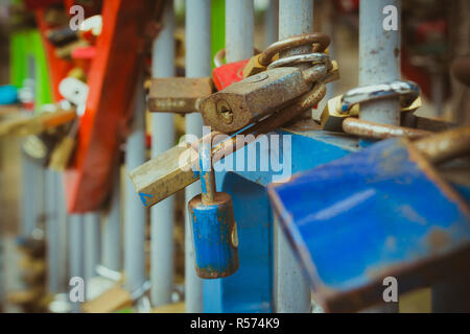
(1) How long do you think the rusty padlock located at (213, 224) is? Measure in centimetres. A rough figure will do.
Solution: Roughly 7 centimeters at its longest.
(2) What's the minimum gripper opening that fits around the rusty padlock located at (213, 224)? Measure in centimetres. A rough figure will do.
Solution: Around 2 centimeters, I'd say.
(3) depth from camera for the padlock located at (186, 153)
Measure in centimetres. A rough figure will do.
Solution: Roughly 30 centimeters.
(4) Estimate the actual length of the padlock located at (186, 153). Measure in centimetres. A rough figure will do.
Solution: 11 centimeters.
